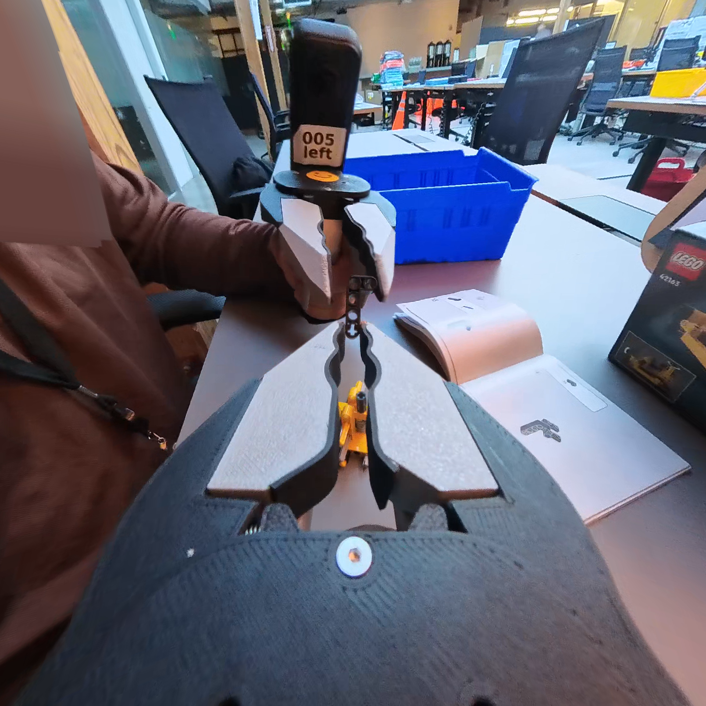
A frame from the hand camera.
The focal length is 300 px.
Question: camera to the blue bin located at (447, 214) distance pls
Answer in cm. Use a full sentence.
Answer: The distance between the lens and the blue bin located at (447, 214) is 37.1 cm.

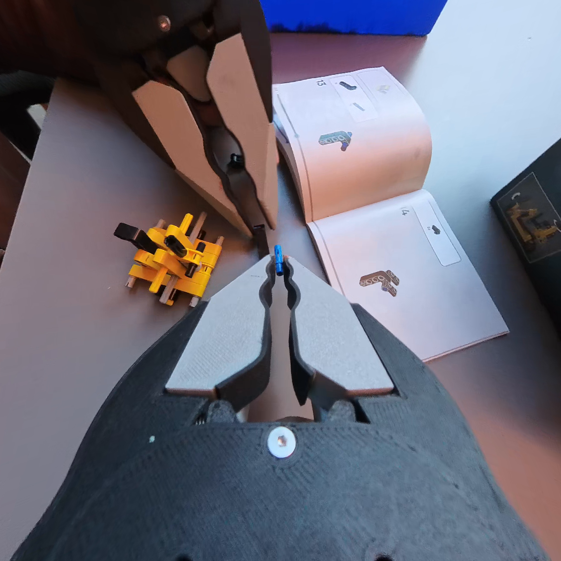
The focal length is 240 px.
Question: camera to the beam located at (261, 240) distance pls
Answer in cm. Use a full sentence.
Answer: The distance between the lens and the beam located at (261, 240) is 17.5 cm.

